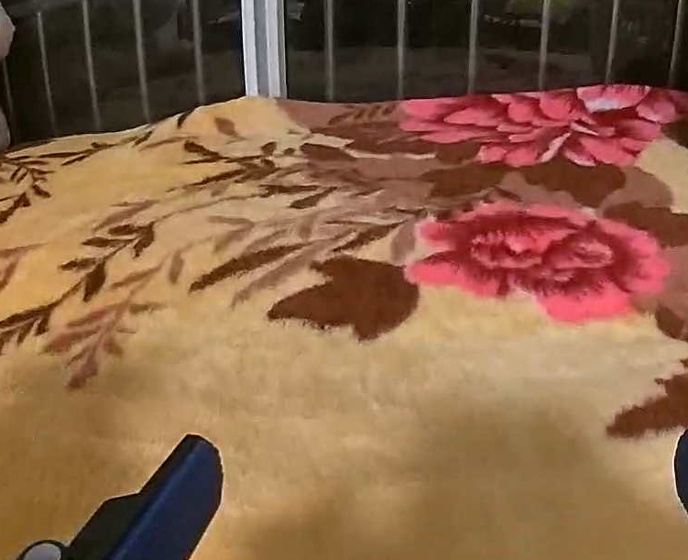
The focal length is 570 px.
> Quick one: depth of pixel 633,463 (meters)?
0.218 m.
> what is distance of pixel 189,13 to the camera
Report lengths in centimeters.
Estimated at 81.5 cm.
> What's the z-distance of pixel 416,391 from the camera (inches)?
Around 11.9 in.
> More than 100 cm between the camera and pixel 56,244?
Nope.
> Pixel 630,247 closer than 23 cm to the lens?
Nope.
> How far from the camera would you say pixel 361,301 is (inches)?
It's about 15.5 in away.
